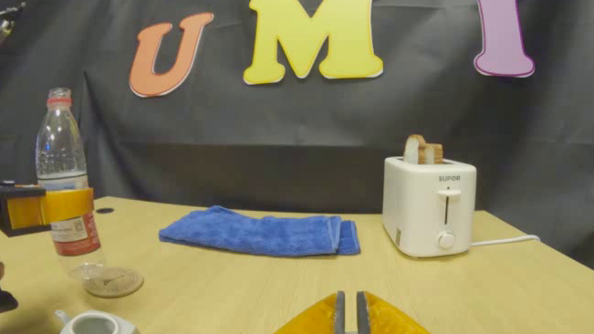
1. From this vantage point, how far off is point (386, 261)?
About 43.2 cm
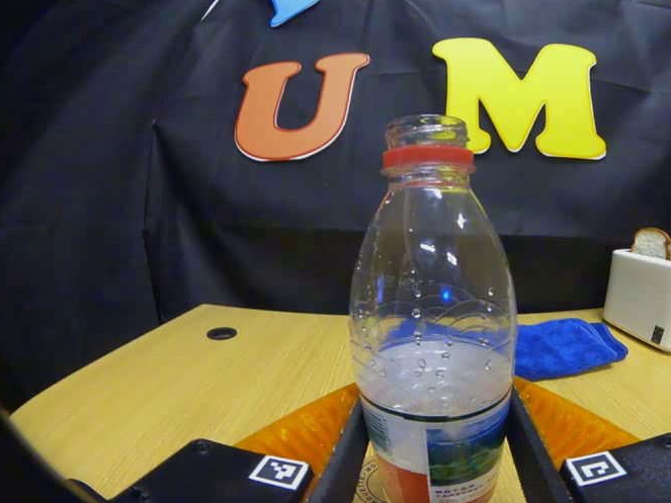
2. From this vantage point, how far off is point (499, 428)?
About 9.2 cm
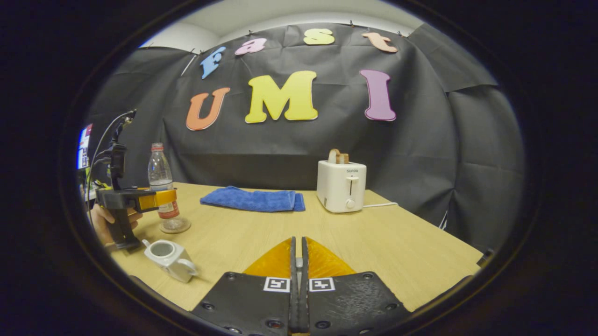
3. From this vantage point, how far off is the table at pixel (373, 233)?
About 31.0 cm
